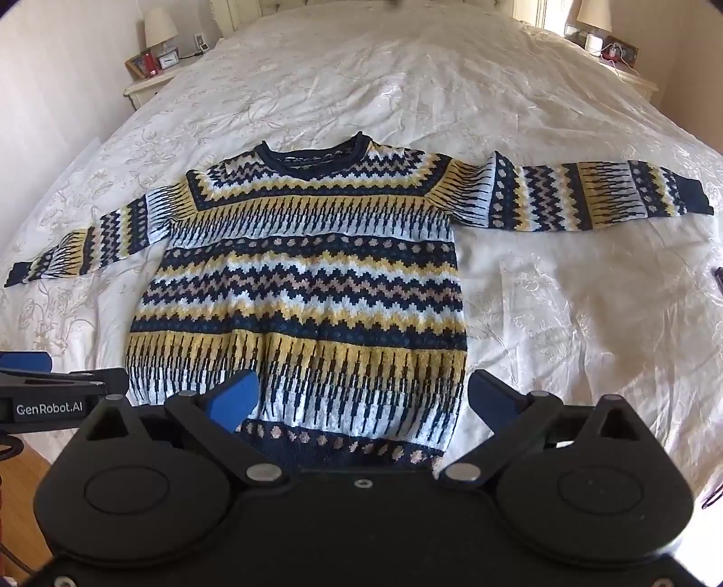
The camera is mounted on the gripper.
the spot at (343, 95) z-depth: 60 cm.
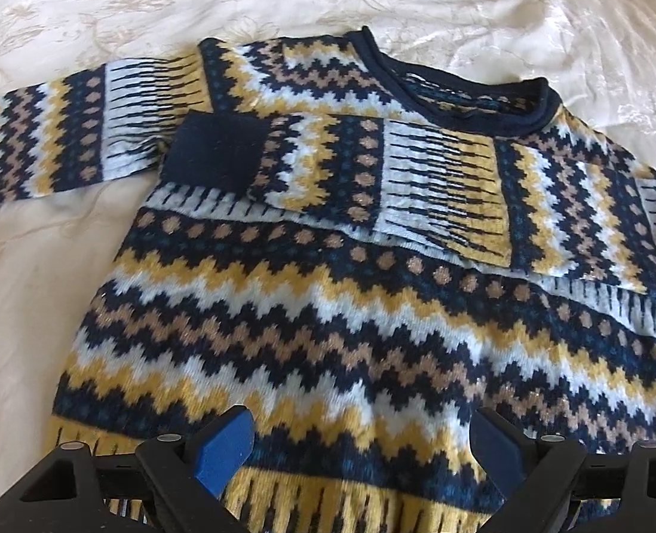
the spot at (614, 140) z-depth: 35 cm.
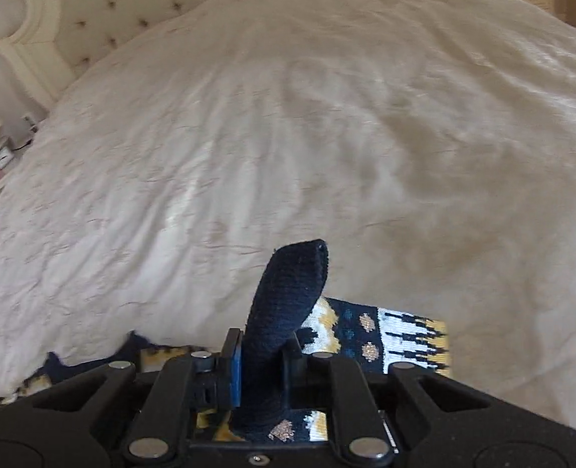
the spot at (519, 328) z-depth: 25 cm.
